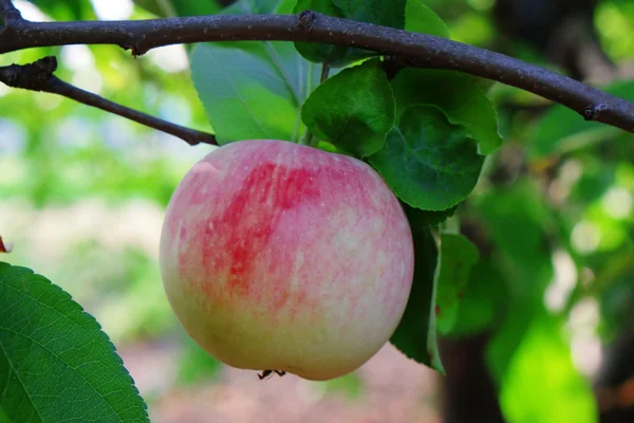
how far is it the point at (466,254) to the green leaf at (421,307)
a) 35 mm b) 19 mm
a)
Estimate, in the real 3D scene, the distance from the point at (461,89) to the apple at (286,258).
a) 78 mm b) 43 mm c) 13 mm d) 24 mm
a)
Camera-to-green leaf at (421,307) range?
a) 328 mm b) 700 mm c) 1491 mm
a)
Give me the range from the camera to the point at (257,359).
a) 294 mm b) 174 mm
a)
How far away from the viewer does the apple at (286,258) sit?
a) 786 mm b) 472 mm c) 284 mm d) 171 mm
c)
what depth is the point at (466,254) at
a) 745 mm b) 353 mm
b)
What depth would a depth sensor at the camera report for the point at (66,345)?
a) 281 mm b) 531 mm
a)
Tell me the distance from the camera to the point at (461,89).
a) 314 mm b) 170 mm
a)
